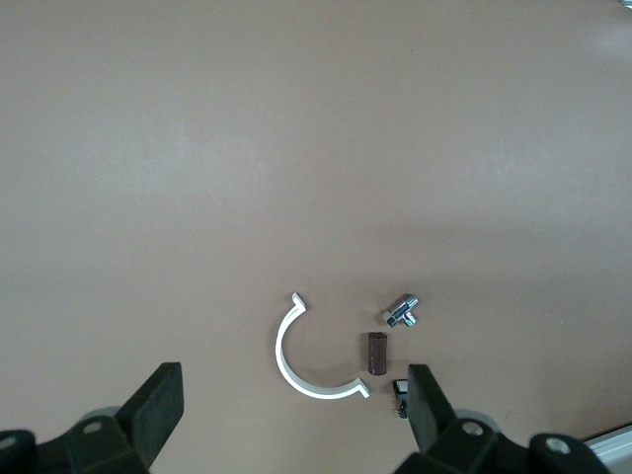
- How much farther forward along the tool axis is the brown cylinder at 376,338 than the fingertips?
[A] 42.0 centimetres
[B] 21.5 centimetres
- A
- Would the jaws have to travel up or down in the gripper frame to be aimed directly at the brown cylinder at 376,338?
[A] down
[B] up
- A
